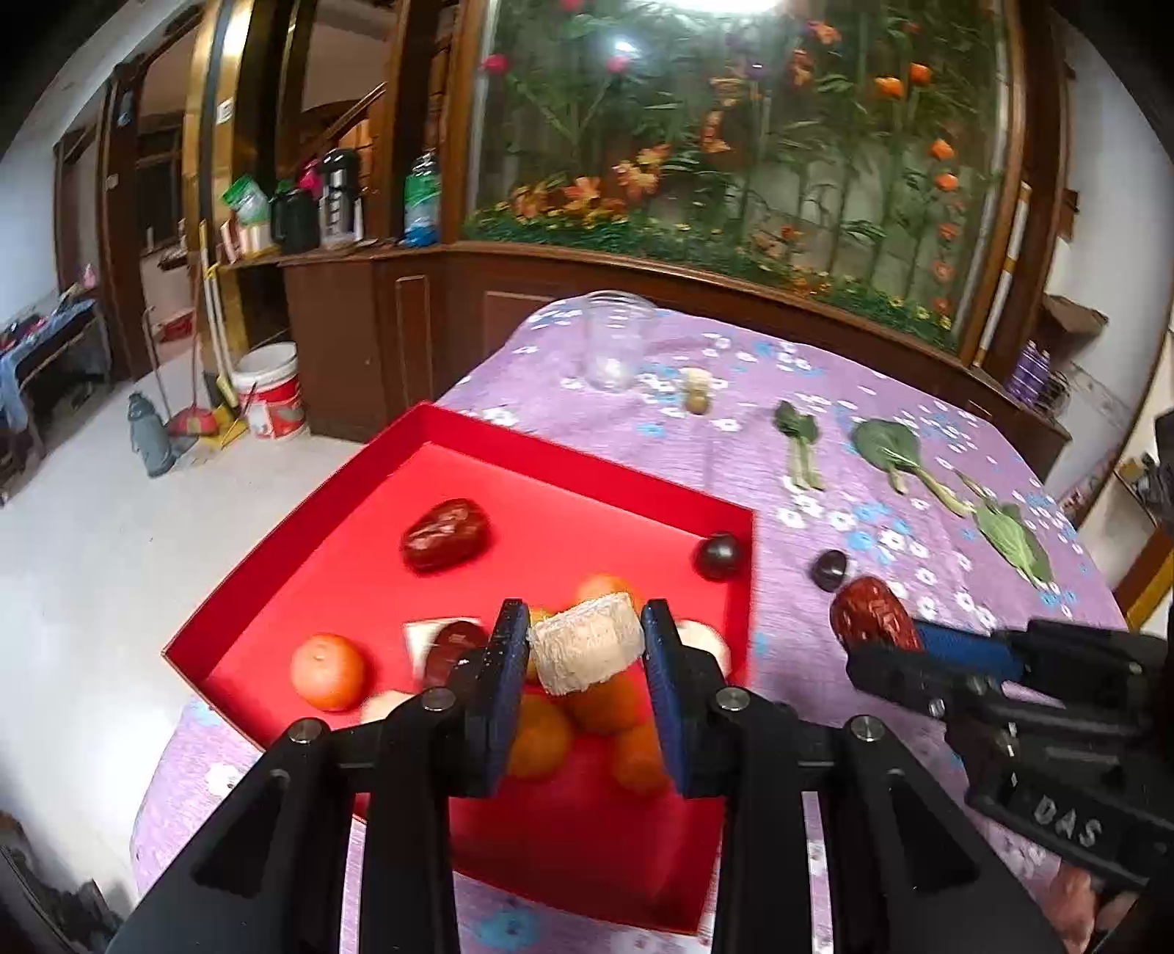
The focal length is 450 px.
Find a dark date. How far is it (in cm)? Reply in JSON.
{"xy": [450, 534], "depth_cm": 22.1}
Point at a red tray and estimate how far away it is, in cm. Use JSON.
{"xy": [572, 842], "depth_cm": 13.7}
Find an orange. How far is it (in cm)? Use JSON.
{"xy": [637, 766], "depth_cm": 14.7}
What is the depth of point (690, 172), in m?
1.056
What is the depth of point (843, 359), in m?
0.645
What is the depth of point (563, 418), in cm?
38.4
